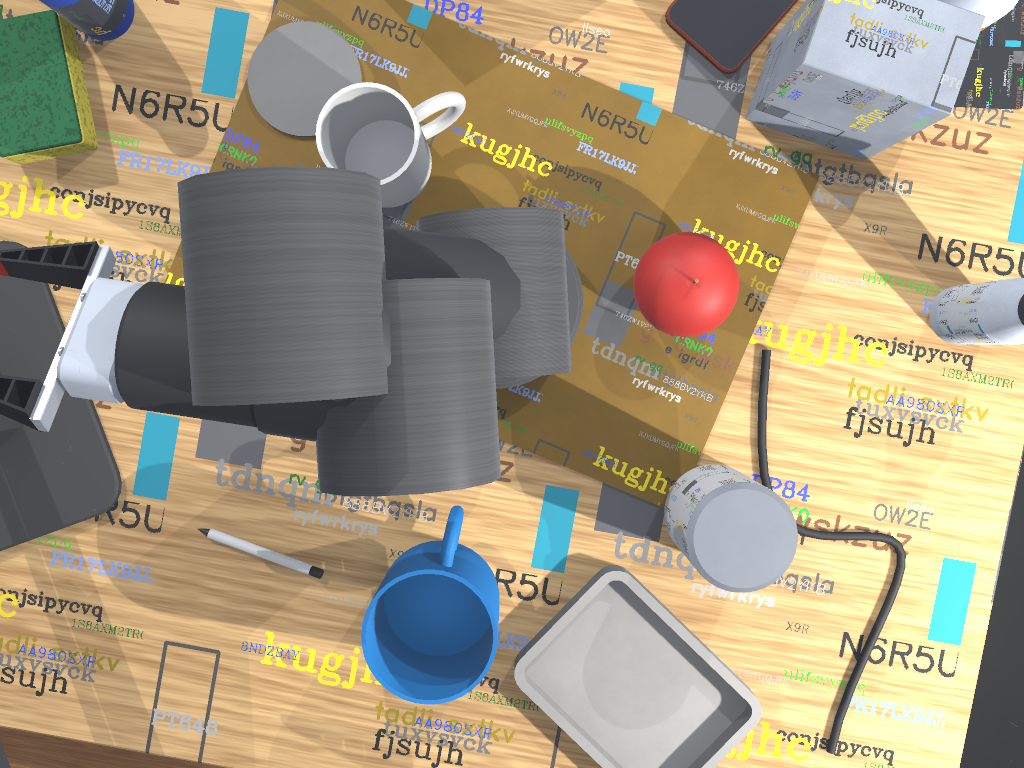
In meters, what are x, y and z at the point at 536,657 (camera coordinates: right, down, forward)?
(0.019, 0.210, 0.800)

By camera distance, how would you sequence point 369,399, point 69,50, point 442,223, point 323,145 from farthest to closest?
point 69,50 → point 323,145 → point 442,223 → point 369,399

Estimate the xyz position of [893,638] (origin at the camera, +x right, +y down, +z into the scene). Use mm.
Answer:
(294, 196, 802)

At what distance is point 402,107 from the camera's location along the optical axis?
707 millimetres

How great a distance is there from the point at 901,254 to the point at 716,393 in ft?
0.575

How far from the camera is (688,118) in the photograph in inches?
30.99

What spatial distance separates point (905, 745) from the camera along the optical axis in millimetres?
805

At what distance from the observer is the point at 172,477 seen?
0.798 m

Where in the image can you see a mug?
(433, 621)

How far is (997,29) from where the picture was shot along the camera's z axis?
0.784 metres

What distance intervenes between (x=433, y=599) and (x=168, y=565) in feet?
0.674

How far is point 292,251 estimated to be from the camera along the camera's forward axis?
46.5 centimetres

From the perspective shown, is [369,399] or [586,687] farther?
[586,687]

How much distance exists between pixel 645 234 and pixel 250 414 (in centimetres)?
37.0

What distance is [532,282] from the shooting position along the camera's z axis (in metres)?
0.649

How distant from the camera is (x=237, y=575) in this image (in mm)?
801

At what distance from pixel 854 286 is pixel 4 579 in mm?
688

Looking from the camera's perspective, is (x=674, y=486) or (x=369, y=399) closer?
(x=369, y=399)
